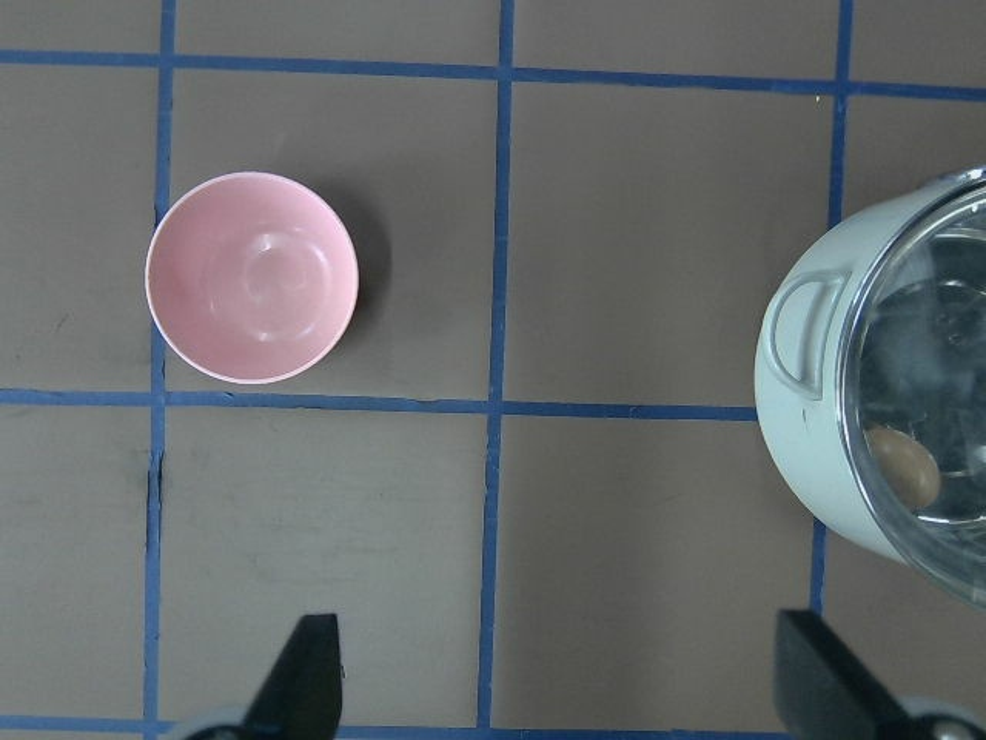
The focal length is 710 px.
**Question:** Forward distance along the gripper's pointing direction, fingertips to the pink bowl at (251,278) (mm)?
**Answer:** 353 millimetres

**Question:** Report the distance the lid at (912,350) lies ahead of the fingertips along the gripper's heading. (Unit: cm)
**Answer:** 32.9 centimetres

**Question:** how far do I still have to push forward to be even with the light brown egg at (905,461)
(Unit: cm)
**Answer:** 28.5 centimetres

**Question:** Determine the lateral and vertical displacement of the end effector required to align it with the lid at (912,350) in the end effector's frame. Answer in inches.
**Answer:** right: 10.7 inches, up: 1.5 inches

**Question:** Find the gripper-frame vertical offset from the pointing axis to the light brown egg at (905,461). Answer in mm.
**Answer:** down: 29 millimetres

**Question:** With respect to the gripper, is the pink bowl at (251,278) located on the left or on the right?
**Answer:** left

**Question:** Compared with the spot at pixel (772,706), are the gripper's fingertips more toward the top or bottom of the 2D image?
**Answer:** top

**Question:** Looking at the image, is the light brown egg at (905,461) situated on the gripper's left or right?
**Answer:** right

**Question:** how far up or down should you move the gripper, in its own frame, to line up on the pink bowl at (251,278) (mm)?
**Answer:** up: 87 millimetres

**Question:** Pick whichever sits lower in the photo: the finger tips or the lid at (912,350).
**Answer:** the finger tips

